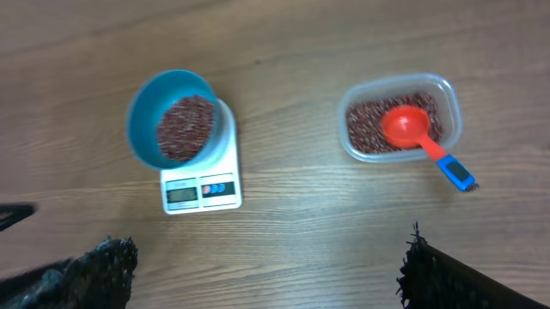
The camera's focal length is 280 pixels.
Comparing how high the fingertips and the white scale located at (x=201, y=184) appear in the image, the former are lower.
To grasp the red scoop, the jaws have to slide right.
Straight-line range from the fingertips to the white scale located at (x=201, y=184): 43 cm.
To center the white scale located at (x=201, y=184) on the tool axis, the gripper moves 13 cm to the left and 19 cm down.
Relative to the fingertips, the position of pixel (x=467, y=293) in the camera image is lower.
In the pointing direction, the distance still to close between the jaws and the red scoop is 32 cm.
